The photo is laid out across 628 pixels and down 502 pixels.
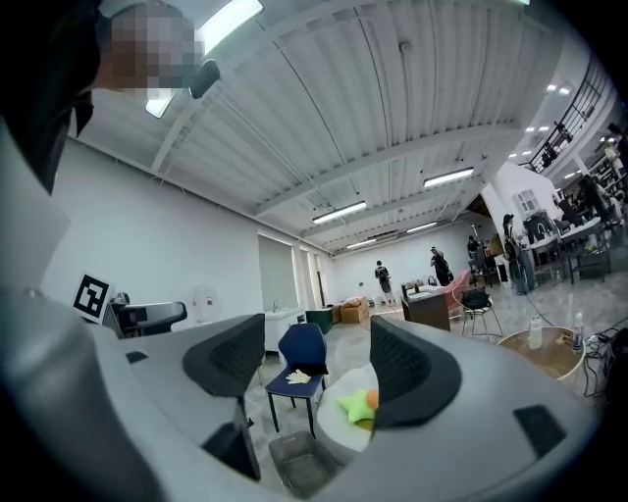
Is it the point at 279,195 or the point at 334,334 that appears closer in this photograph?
the point at 279,195

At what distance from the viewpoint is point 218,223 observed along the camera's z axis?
2.250 metres

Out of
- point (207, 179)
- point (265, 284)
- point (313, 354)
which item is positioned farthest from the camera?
point (265, 284)

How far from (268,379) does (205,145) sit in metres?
3.084

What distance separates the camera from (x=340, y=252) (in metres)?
5.495

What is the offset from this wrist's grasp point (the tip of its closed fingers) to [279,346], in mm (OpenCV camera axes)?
(-308, 874, 1089)

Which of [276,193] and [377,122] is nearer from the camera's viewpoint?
[377,122]

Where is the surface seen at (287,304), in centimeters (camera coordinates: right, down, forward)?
(-62.6, 144.2, 348.6)

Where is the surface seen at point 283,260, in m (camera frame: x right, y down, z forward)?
(-0.809, 0.382, 3.894)

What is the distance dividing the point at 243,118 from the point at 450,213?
6.423 m

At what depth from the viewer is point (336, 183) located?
264.7cm

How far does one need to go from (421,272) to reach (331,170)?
449.9 cm

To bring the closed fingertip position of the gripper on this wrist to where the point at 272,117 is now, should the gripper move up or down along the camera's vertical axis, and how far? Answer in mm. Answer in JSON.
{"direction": "up", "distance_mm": 1482}

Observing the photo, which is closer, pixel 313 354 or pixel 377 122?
pixel 313 354

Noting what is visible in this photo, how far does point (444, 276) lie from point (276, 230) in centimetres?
536.4

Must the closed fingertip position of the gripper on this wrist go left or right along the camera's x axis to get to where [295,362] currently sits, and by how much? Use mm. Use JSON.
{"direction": "left", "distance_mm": 147}

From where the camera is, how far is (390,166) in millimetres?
2295

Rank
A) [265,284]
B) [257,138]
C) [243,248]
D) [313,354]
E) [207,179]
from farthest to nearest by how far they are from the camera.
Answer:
[265,284] → [243,248] → [207,179] → [257,138] → [313,354]

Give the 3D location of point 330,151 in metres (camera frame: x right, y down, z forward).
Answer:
(0.240, -1.356, 1.911)

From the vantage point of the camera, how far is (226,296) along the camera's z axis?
2.002 metres

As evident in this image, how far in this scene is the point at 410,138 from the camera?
1701mm

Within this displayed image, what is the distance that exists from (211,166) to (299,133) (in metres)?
1.320

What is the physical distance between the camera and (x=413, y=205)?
3810 millimetres

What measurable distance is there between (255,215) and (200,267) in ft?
4.861

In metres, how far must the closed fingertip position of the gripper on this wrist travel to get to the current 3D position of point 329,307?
4.521

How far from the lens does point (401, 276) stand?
459.0cm

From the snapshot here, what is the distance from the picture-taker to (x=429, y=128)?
148.9 cm
